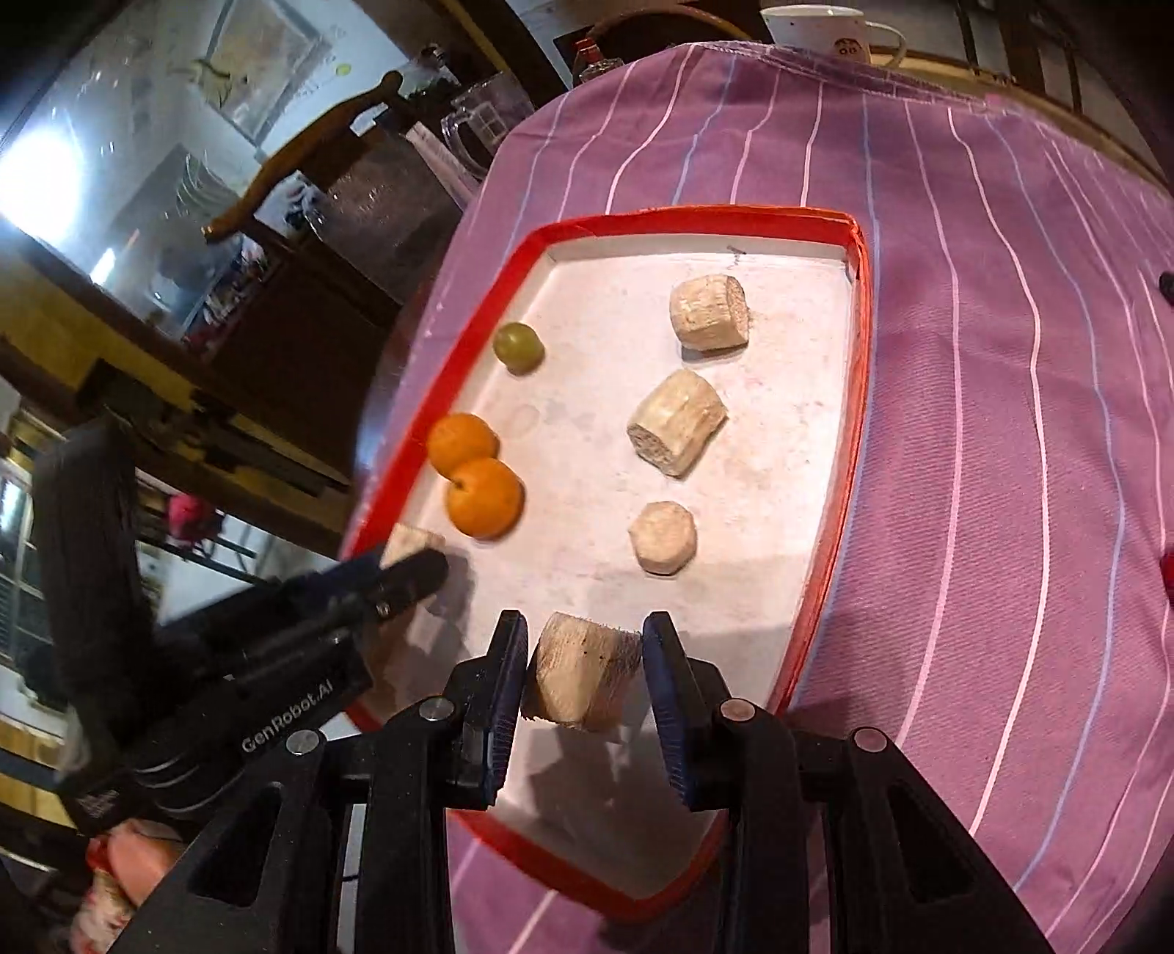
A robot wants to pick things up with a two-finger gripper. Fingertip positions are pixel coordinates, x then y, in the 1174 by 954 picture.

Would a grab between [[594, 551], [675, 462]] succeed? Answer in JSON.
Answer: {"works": false, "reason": "slips"}

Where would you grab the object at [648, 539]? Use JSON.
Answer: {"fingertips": [[621, 587], [715, 500]]}

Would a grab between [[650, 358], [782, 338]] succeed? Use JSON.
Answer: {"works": true}

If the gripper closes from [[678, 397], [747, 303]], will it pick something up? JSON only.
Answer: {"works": false, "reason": "blocked"}

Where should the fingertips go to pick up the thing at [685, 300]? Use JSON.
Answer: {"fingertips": [[658, 343], [774, 311]]}

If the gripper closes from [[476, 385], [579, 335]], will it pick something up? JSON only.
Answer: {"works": false, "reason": "blocked"}

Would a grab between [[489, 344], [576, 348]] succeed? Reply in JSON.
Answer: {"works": false, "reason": "blocked"}

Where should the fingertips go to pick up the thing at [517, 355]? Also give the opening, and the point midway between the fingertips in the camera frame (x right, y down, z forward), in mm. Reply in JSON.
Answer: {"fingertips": [[520, 392], [529, 320]], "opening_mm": 56, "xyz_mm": [-31, -85, 240]}

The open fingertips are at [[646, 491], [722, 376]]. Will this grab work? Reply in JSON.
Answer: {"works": true}

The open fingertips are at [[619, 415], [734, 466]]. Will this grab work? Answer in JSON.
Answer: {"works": true}

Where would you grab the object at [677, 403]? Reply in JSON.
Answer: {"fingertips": [[627, 489], [737, 378]]}

